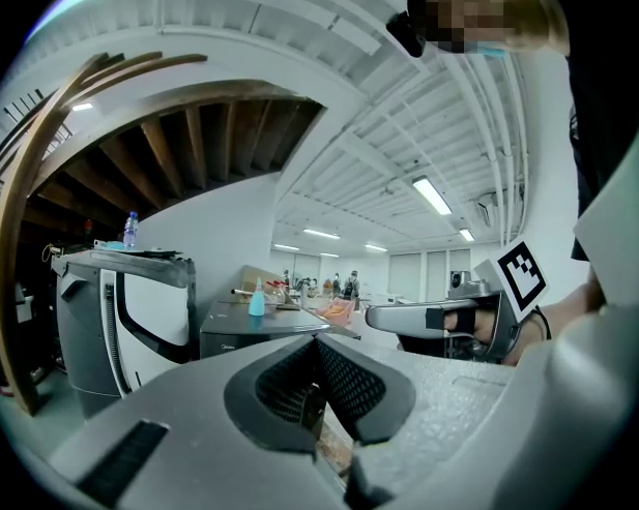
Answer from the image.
Report the depth value at the surface at x=273, y=175. In metres, please. Round it. Just the number. Answer: 2.1
Depth estimate for the surface at x=236, y=125, please. In metres, please. Round it. Just the number. Answer: 1.0
Distance of the surface at x=357, y=137 from the lens in metres? Round it. Just the number. Answer: 1.5
Pick the farther one: the surface at x=320, y=147 or the surface at x=219, y=277. Answer: surface at x=219, y=277
the camera and the surface at x=200, y=306 less than 0.7 meters apart? Yes or no? Answer: no
